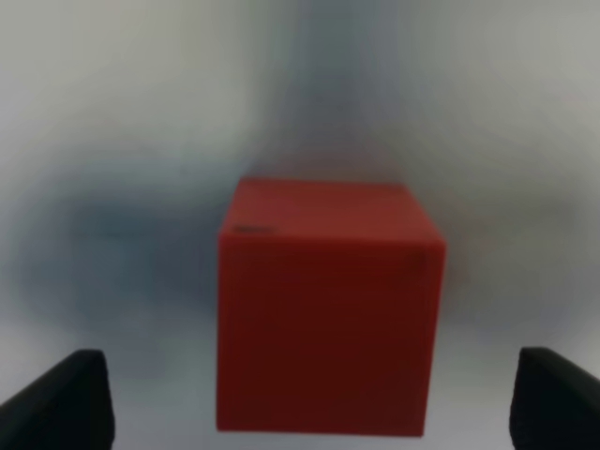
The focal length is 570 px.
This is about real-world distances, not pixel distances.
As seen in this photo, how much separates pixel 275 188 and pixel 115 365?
0.215 ft

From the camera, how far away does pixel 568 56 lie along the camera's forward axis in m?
0.126

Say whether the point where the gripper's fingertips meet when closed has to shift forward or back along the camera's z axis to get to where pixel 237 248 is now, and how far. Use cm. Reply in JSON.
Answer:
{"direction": "back", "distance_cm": 2.4}

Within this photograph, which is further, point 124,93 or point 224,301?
point 124,93

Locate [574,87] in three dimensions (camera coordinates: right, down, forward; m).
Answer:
(0.060, -0.032, 0.129)

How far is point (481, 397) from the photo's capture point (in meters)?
0.156

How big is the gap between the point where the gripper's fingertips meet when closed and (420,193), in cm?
4.8

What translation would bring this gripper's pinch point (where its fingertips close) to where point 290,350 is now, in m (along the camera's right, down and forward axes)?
(-0.006, -0.007, -0.017)

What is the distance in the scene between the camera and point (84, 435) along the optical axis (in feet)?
0.369

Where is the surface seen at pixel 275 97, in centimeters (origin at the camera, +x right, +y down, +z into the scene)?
(-0.7, -2.9, 12.7)

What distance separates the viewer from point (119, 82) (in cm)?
12.4

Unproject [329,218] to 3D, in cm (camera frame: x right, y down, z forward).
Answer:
(0.5, -0.2, 11.1)

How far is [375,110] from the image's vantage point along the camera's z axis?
129mm

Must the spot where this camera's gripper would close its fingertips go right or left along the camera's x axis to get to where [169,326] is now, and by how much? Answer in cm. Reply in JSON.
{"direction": "left", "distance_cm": 3.8}

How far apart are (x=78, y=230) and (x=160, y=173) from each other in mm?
25

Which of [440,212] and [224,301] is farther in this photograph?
[440,212]

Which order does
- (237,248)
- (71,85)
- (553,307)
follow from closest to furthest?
(237,248), (71,85), (553,307)

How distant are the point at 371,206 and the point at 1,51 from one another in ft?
0.277

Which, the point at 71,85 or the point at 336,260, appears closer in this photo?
the point at 336,260

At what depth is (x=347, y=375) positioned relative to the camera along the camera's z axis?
10.9 centimetres

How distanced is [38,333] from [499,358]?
120mm

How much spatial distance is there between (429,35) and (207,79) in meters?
0.049

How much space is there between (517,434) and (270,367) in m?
0.054

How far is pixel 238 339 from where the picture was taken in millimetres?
106

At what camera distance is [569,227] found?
0.141 metres

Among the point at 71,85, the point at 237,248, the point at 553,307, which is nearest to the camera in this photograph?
the point at 237,248

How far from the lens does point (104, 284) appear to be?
0.466ft
